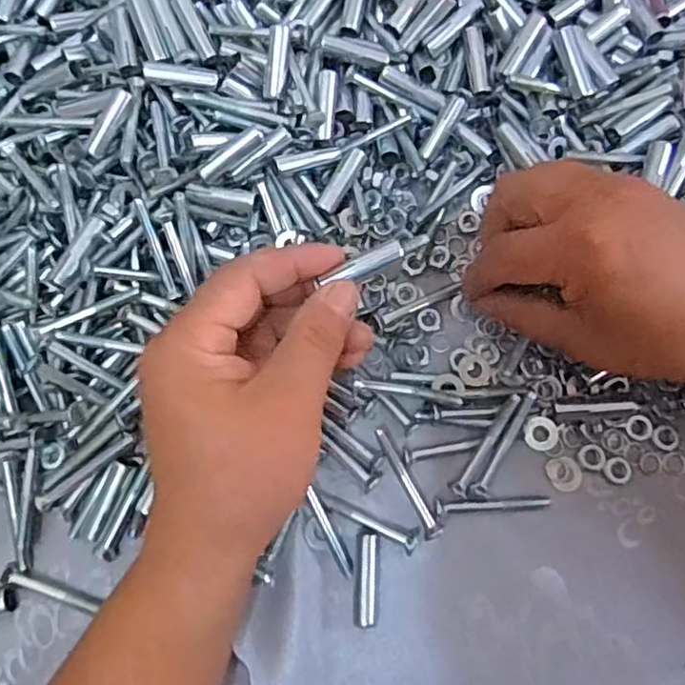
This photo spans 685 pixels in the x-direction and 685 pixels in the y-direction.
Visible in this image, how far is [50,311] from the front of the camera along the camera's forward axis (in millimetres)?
341

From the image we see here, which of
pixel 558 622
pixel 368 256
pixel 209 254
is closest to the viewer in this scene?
pixel 368 256

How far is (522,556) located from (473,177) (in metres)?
0.197

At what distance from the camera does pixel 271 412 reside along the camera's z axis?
247 millimetres

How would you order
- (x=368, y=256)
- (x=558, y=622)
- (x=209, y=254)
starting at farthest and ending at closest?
(x=209, y=254)
(x=558, y=622)
(x=368, y=256)

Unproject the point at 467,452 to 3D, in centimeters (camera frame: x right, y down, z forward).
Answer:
(6.3, 5.2, 33.5)

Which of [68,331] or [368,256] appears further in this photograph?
[68,331]

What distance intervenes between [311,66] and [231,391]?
20.7cm

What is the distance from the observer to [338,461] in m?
0.336

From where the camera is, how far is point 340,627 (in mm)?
321

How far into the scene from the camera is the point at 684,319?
0.254m

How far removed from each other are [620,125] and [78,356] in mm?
311

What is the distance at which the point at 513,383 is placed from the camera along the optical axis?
340mm

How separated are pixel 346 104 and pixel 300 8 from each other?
0.063 m

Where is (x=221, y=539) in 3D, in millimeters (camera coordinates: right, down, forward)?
(-43, 69, 250)

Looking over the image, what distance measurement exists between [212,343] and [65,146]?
186mm

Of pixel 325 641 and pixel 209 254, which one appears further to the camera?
pixel 209 254

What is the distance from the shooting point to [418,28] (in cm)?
35.1

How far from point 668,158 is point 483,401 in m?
0.162

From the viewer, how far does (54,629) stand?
330mm

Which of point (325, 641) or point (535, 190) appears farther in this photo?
point (325, 641)

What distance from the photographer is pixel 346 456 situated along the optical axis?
335 mm

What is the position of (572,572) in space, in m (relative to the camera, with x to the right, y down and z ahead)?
(0.109, 0.105, 0.321)
